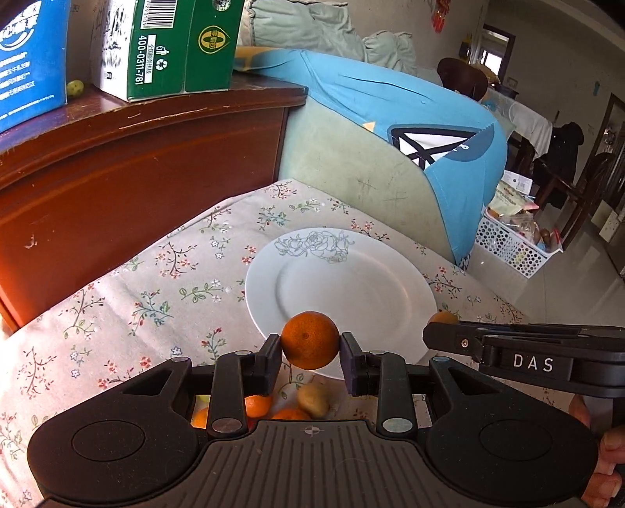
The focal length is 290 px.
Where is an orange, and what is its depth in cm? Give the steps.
Position in the image: (311, 337)
Edge pixels: (310, 311), (310, 369)
Size in the image = 369 - 311 = 58 px
Physical size ≈ 3.0 cm
Distance = focal length × physical size / size in the image = 290 × 3.0 / 58 = 15.0 cm
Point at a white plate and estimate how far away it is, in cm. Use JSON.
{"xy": [346, 276], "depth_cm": 32.7}
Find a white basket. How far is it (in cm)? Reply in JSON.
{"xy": [495, 237], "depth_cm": 107.4}
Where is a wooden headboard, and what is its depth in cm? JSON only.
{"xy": [98, 177], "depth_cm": 21.1}
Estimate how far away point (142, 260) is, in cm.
28.5
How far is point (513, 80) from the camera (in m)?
2.80
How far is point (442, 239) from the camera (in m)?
0.37
